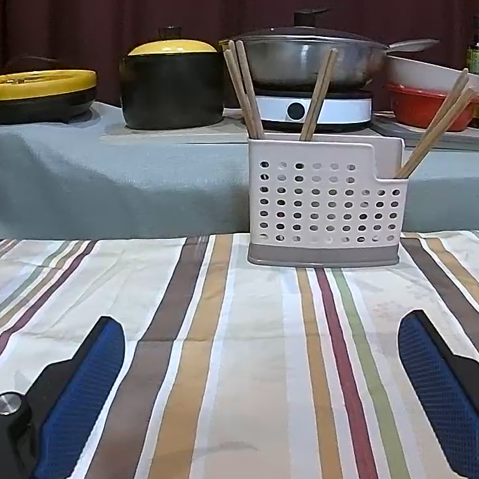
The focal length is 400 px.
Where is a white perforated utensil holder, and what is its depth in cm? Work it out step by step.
Location: (328, 199)
Endpoints: (249, 200), (405, 200)
Apparent size = 405 − 249 = 156 px
Actual size ≈ 18.3 cm
Distance from the camera = focal length × actual size ÷ apparent size = 400 × 18.3 ÷ 156 = 46.9 cm
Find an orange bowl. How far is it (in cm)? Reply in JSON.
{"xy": [415, 108], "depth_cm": 71.3}
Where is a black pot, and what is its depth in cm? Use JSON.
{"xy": [170, 79], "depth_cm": 68.4}
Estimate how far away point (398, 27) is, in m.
1.017
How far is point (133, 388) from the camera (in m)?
0.262
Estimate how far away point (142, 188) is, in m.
0.597
